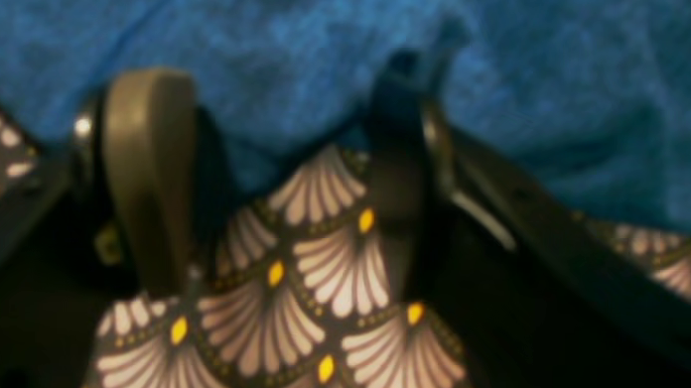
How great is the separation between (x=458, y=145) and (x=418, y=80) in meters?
0.05

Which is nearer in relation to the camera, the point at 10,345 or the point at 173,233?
the point at 10,345

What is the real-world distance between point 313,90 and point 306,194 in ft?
0.09

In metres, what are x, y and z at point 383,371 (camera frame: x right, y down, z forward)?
(0.009, 0.045, 0.144)

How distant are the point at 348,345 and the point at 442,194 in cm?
7.0

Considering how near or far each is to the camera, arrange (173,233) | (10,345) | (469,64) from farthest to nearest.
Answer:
(469,64), (173,233), (10,345)

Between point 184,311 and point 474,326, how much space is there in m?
0.07

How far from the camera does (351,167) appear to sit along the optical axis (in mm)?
147

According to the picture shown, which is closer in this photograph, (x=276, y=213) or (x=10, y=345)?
(x=10, y=345)

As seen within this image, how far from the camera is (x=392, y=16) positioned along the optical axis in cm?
14.3

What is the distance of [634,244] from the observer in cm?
16.1

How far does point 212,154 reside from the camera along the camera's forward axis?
125 mm

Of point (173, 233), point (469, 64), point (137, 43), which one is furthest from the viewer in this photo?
point (469, 64)

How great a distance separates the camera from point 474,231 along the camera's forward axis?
0.275ft

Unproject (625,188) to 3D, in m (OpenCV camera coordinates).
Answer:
(0.074, -0.002, 0.155)

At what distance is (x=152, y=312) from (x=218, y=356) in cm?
2.0

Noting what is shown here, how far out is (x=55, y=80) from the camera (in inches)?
4.82

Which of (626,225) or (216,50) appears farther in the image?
(626,225)

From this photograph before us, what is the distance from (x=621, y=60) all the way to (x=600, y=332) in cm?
11.8

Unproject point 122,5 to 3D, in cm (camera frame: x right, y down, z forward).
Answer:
(-5.6, -4.7, 12.8)

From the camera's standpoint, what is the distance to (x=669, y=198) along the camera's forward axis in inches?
6.27

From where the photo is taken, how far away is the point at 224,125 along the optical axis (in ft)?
0.41

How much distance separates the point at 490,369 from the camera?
8.6cm
